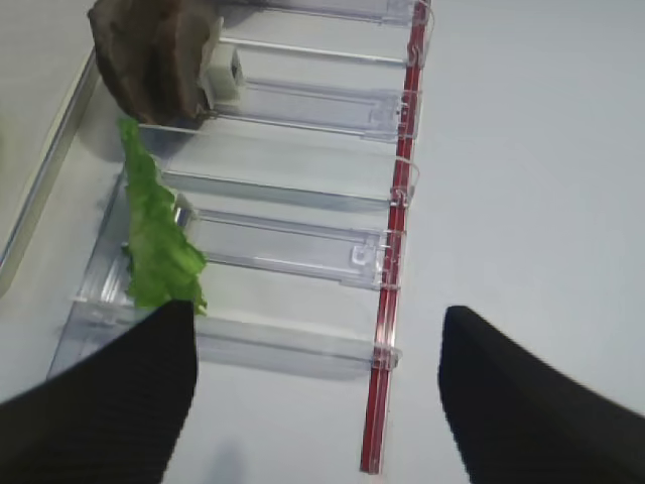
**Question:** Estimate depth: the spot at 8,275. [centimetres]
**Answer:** 30.0 centimetres.

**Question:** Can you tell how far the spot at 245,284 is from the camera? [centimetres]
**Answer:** 29.9 centimetres.

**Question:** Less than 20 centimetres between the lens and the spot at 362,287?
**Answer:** No.

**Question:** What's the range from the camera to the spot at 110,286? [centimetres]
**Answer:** 29.9 centimetres.

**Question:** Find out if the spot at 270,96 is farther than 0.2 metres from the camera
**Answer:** Yes.

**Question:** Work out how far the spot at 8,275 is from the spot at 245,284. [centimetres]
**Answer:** 14.3 centimetres.

